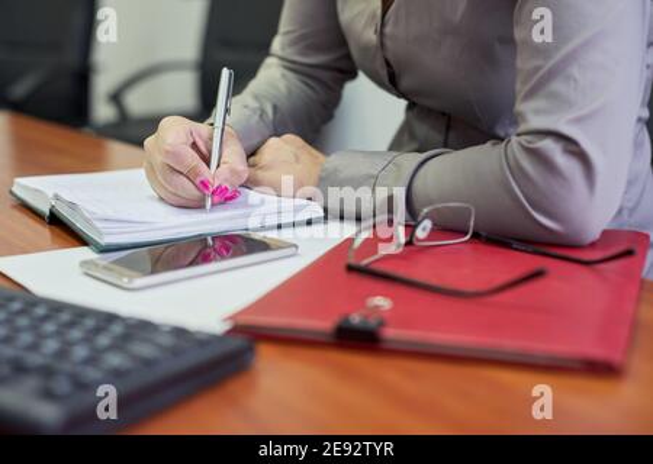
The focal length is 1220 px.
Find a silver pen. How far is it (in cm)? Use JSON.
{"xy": [219, 123], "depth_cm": 99.6}
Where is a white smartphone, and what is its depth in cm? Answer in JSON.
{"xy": [185, 260], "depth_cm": 84.1}
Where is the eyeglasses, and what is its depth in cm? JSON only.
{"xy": [443, 235], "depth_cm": 92.8}
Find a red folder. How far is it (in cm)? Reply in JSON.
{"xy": [479, 324], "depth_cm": 73.4}
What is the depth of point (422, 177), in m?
0.961
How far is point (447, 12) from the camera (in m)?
1.050
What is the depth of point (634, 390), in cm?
69.4
